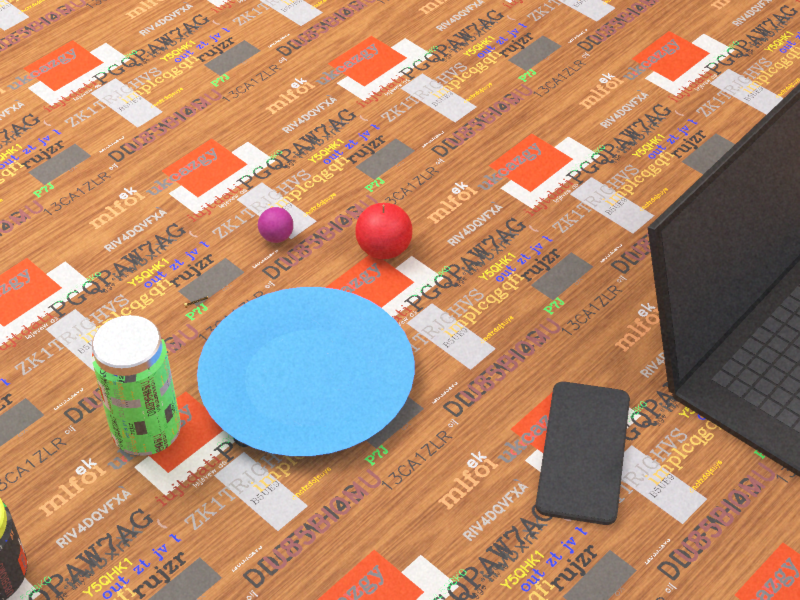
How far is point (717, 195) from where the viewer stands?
140.8 cm

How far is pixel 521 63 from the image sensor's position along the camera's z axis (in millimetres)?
1830

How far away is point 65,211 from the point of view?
1.660 metres

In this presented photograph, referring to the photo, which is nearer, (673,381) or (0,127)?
(673,381)

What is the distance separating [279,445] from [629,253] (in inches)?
18.10

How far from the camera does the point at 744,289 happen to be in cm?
150.9

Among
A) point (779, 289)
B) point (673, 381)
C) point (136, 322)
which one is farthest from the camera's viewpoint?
point (779, 289)

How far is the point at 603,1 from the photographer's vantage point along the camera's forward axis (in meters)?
1.913

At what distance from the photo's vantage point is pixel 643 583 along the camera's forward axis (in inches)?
52.57

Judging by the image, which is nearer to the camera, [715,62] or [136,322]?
[136,322]

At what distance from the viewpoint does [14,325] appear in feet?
5.076

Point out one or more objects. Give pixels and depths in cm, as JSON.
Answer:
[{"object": "ball", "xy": [275, 224], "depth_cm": 159.6}, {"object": "phone", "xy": [583, 453], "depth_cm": 142.2}]

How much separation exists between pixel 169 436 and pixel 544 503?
370 millimetres

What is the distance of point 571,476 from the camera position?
1.404 m

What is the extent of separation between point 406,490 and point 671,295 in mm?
317

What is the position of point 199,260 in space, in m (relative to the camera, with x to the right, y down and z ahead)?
(-0.221, -0.044, 1.608)

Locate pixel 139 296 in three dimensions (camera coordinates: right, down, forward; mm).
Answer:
(-281, -4, 1573)

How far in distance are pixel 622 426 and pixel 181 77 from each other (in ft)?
2.419
